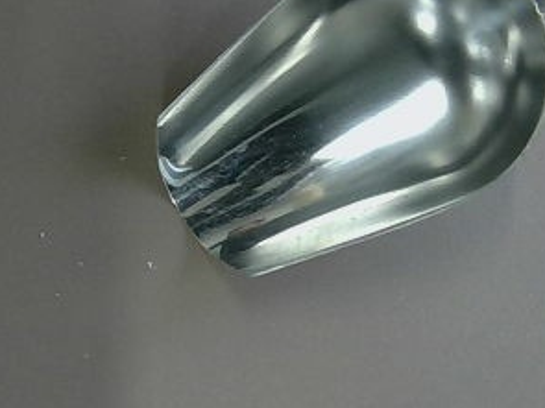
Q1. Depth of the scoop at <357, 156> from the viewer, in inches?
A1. Depth: 12.4 in.

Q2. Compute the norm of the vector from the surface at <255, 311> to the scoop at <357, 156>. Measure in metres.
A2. I'd say 0.074 m.

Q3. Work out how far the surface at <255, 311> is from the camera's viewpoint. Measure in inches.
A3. The surface at <255, 311> sits about 13.3 in away.

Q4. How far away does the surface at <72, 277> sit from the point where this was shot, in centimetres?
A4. Maybe 33.4 cm.

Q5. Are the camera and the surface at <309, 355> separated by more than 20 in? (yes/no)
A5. no

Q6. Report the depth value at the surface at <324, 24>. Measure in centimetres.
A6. Somewhere near 30.9 cm.

